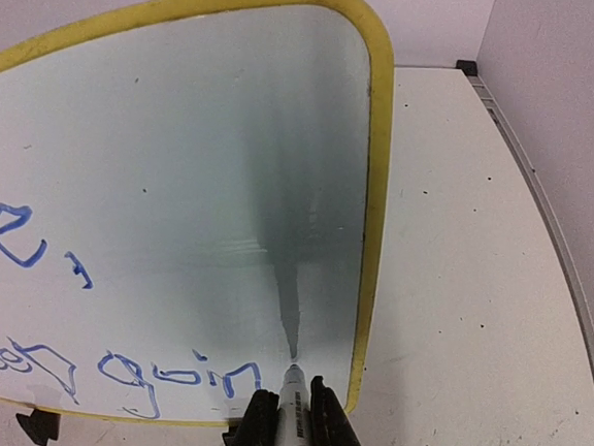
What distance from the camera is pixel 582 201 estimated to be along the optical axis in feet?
0.853

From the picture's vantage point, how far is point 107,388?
163mm

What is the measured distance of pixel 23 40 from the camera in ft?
1.140

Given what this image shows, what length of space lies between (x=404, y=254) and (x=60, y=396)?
27.0cm

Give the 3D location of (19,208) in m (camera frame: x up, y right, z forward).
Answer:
(0.005, -0.093, 0.094)

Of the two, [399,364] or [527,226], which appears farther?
[527,226]

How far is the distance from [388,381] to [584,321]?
0.188 metres

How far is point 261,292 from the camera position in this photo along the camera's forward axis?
0.400ft

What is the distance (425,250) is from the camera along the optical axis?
10.76 inches

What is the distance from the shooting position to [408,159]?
1.064 feet

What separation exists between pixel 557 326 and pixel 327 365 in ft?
0.703

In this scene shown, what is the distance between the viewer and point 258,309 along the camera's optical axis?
12.7cm

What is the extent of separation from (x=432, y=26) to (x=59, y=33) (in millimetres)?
443

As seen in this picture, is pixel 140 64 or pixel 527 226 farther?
pixel 527 226

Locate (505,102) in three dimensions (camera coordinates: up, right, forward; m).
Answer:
(0.149, 0.259, 0.372)

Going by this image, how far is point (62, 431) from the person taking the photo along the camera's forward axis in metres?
0.199

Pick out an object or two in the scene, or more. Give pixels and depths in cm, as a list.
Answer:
- grey marker (292,421): 7.4 cm
- whiteboard (175,184): 9.4 cm

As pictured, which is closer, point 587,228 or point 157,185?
point 157,185
